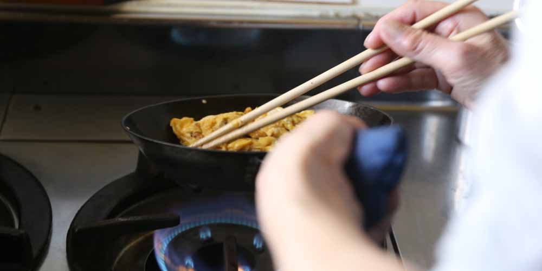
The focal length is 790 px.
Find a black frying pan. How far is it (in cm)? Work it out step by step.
Position in the image: (209, 160)
Endpoints: (140, 147), (391, 118)
Apparent size = sqrt((391 - 140)^2 + (147 - 118)^2) = 253 px
Actual size: about 21.7 cm
Depth = focal length * actual size / apparent size = 790 * 21.7 / 253 = 67.8 cm
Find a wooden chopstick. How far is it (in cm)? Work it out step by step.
Position in the image: (354, 82)
Endpoints: (205, 147), (517, 13)
Apparent size = sqrt((517 - 205)^2 + (147 - 13)^2) = 340 px
Actual size: about 29.6 cm
Depth = focal length * actual size / apparent size = 790 * 29.6 / 340 = 68.8 cm
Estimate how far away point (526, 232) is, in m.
0.427
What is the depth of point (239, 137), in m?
0.735
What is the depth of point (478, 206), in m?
0.438
